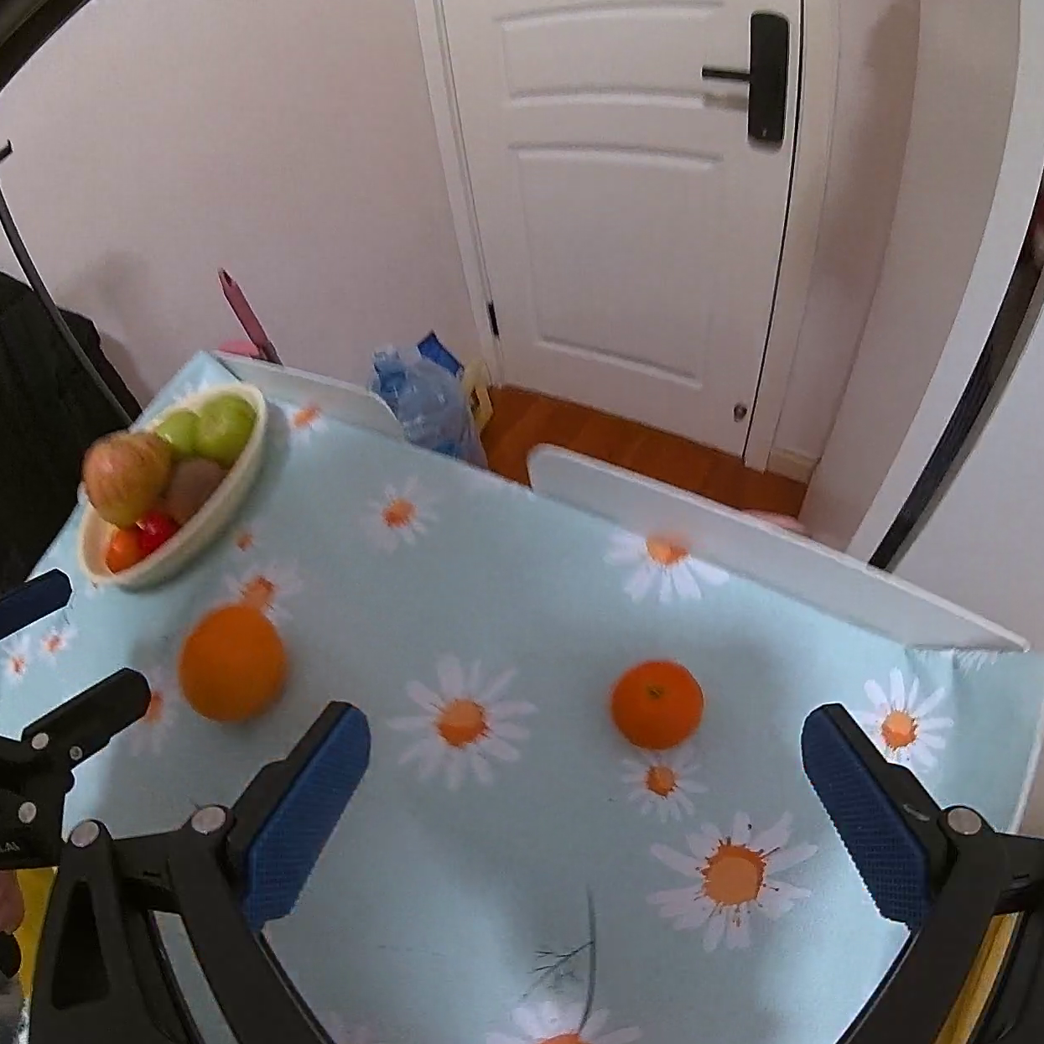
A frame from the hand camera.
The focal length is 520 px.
Question: Counting pixel rows from the top of the image, which of the smaller orange seen at (657, 701) or the small red fruit seen at (158, 527) has the lower row index?
Answer: the small red fruit

Question: After a quarter turn to the left, which edge would the small red fruit seen at (158, 527) be closer to, the top or bottom?
Answer: bottom

Question: Counting items across the picture from one side, which side, left or right, should you count from for the smaller orange seen at (657, 701) to be counted before the small red fruit seen at (158, 527)?
Answer: right

